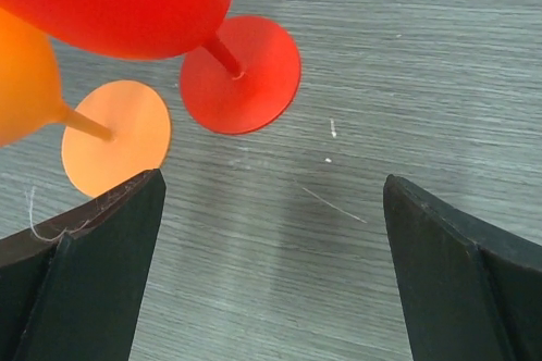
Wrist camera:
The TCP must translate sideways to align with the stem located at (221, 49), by 2.7 centimeters left.
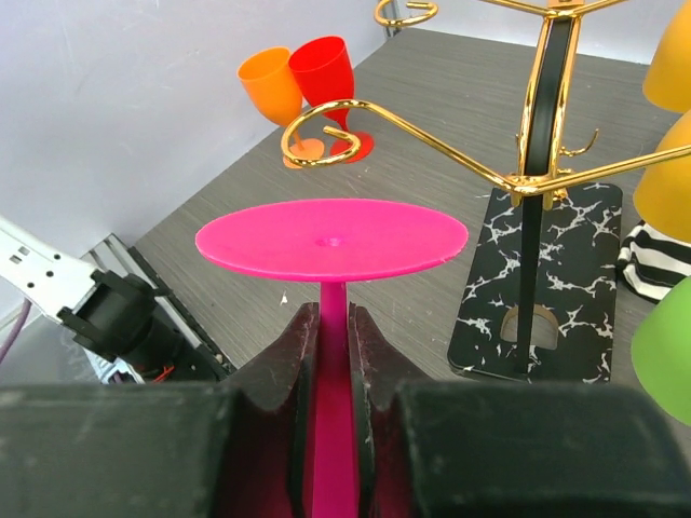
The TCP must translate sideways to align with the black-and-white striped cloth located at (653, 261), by 31.4 centimeters right.
